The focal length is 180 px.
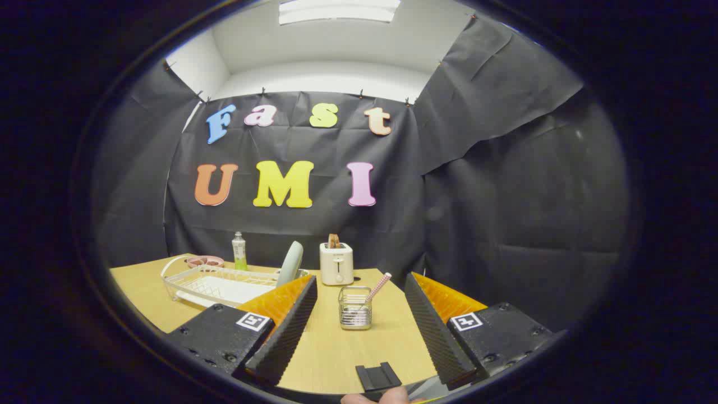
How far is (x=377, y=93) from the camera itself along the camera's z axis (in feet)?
4.037

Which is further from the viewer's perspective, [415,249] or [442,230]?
[415,249]

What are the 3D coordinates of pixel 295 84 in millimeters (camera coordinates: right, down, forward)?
(-570, -1160, 1068)

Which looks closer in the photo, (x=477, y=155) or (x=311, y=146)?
(x=477, y=155)

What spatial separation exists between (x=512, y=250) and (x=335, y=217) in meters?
0.889

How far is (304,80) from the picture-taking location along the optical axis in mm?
1097

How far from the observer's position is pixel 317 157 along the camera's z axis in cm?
103.8

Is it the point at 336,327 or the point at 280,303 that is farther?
the point at 336,327

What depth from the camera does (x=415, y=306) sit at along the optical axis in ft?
0.351

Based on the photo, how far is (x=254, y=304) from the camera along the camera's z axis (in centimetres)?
7.8

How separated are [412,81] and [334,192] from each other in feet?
4.904

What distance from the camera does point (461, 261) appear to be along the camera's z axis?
2.345ft

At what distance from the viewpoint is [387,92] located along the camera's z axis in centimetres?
125.6

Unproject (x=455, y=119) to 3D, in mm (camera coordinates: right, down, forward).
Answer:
(462, -503, 723)

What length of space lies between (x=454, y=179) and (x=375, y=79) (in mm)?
1331

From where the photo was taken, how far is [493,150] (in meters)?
0.515

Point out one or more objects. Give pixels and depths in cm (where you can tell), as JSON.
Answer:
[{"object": "white toaster", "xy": [336, 263], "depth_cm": 62.2}, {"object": "pink bowl", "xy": [205, 260]}, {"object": "pink checked handle", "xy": [378, 287], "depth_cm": 33.3}, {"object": "small wire basket", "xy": [355, 308]}, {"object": "green bottle", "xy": [239, 252], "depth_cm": 60.9}, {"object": "pale green plate", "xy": [290, 263]}]

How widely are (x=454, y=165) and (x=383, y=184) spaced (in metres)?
0.481
